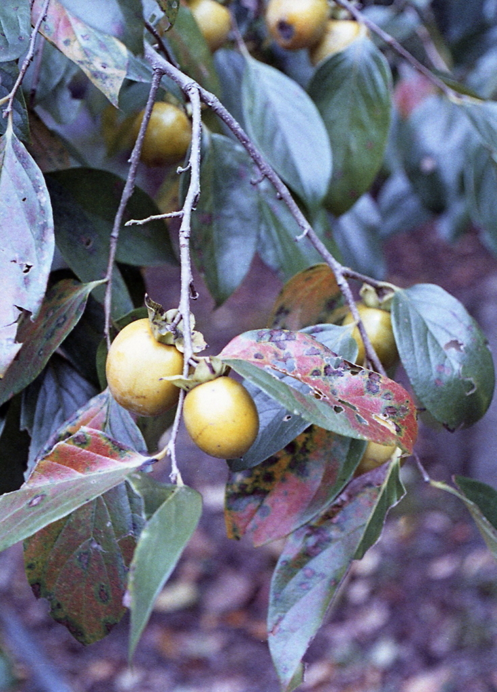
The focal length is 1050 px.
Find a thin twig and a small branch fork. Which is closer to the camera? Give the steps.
Thin twig: pixel (184, 257), depth ≈ 44.4 cm
Small branch fork: pixel (275, 183), depth ≈ 52.8 cm
Depths: 44.4 < 52.8
Closer: thin twig
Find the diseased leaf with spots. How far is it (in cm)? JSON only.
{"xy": [327, 384], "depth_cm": 45.9}
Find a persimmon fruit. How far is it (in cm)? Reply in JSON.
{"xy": [142, 370], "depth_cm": 45.2}
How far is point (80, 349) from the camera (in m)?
0.59
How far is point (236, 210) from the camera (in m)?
0.63
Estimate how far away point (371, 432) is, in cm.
44.2
